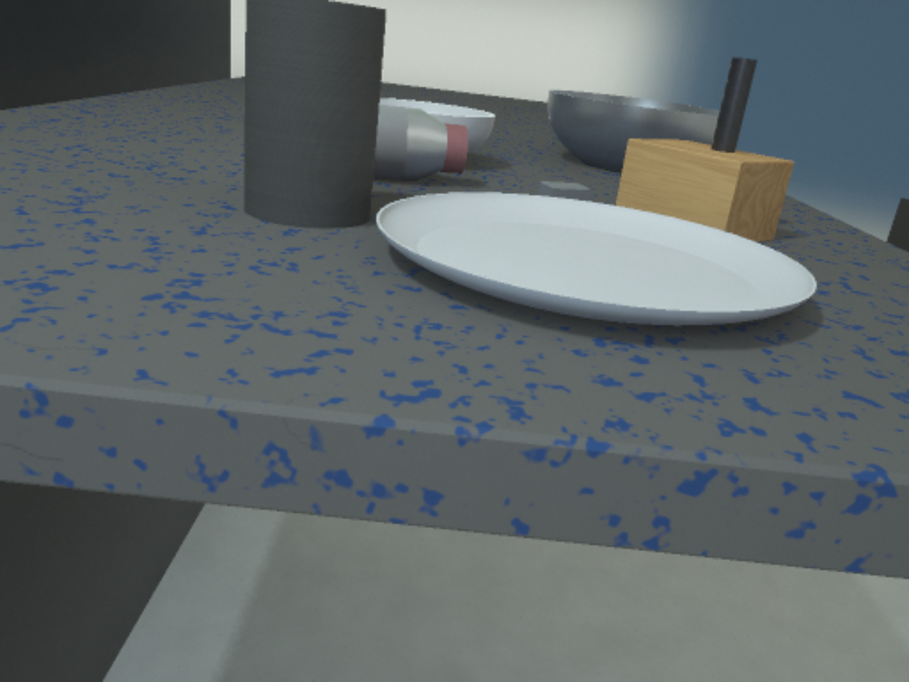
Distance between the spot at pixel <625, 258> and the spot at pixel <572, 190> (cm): 13.3cm
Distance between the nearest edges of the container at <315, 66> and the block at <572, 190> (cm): 13.3cm
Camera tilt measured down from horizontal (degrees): 21°
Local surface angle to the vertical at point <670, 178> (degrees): 0°
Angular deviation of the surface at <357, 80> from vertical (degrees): 0°
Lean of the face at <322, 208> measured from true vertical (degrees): 1°
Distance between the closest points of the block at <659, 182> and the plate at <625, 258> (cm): 2.7cm
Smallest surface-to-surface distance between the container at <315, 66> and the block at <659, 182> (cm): 15.9cm
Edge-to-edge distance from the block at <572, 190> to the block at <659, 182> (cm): 2.2cm
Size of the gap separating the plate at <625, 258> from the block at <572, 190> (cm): 5.5cm
